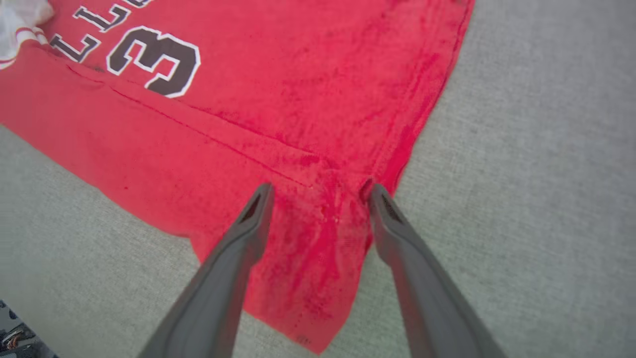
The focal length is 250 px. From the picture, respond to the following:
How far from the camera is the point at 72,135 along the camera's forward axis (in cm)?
16.2

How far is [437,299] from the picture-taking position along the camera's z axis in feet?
0.202

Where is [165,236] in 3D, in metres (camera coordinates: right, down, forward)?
(-0.088, 0.036, 0.141)

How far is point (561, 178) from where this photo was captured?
0.391 ft

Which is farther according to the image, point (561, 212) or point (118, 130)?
point (118, 130)

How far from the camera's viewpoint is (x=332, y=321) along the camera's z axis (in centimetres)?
11.6

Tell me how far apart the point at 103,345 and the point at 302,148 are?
17.1 cm

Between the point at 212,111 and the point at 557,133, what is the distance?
196 millimetres

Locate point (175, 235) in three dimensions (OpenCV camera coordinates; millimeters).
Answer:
(-82, 35, 139)

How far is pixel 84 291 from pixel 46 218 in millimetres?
61

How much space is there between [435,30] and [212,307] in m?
0.181

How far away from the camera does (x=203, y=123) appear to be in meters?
0.149

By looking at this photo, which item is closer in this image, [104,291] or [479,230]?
[479,230]

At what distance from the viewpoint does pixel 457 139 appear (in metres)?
0.129

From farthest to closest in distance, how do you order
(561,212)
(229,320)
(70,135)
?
(70,135), (561,212), (229,320)

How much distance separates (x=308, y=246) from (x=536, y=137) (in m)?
0.134

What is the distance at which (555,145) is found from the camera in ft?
0.406

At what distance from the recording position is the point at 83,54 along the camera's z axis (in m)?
0.183

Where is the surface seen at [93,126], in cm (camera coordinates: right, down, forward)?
(-15.2, -3.4, 16.0)

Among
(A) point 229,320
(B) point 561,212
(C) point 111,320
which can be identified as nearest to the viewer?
(A) point 229,320

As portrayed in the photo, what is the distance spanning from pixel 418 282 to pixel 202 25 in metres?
0.207

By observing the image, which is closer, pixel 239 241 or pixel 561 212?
pixel 239 241

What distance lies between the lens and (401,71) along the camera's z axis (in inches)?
5.56
